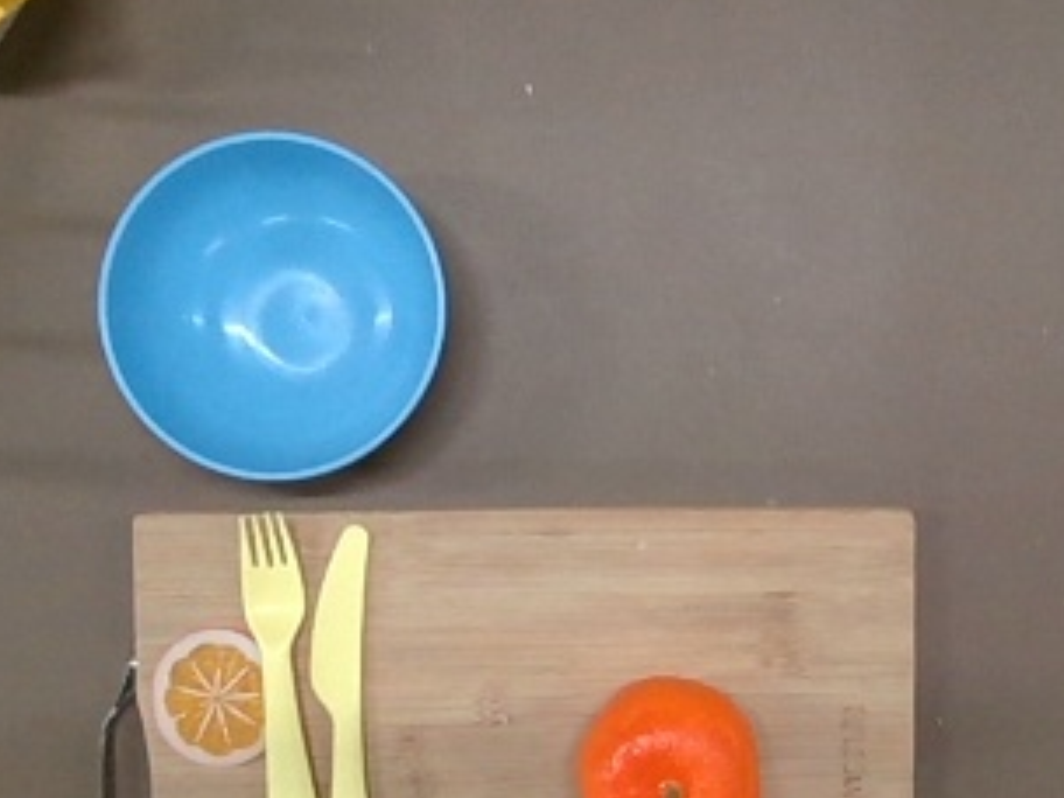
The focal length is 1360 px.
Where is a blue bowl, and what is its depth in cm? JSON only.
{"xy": [271, 302], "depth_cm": 56.4}
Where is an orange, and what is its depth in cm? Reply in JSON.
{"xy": [666, 757], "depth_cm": 52.0}
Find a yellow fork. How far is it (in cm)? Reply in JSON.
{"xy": [271, 561], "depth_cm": 56.6}
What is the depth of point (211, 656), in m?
0.568
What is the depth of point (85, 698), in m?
0.584
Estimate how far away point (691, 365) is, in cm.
58.1
